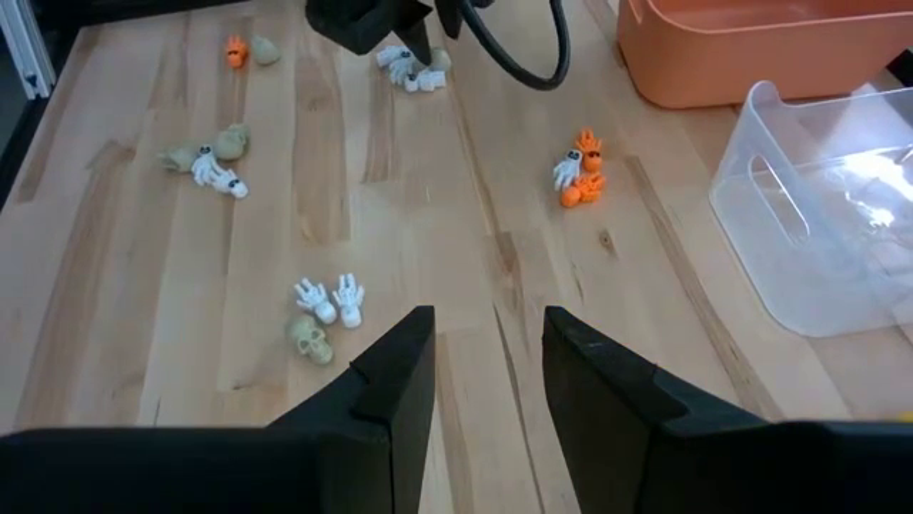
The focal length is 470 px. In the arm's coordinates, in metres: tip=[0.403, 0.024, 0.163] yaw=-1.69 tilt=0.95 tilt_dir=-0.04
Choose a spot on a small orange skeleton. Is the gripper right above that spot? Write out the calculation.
Small orange skeleton: pixel (581, 192)
Going straight down, the gripper lands at: (507, 461)
Offset right in the picture ≈ 0.062 m
Offset up in the picture ≈ 0.171 m
Picture right, in the arm's axes = (cos(yaw), sin(yaw)) = (cos(-1.69), sin(-1.69)) = (-0.119, -0.993)
Picture up, in the arm's axes = (-sin(yaw), cos(yaw)) = (0.993, -0.119)
Move = offset right × picture right + offset up × picture up = 0.062 × (-0.119, -0.993) + 0.171 × (0.993, -0.119) = (0.162, -0.082) m
New position = tip + move = (0.403, 0.024) + (0.162, -0.082) = (0.565, -0.058) m
Length of the move = √(0.162² + (-0.082)²) = 0.182 m
Lined up (within 0.02 m)? 0.182 ≥ 0.02, so no
